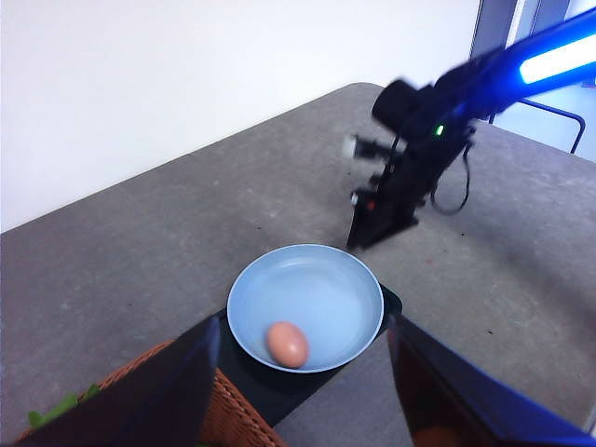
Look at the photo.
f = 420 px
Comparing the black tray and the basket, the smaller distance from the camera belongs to the basket.
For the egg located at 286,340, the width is 46 millimeters.
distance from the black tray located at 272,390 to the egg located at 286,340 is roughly 57 millimeters
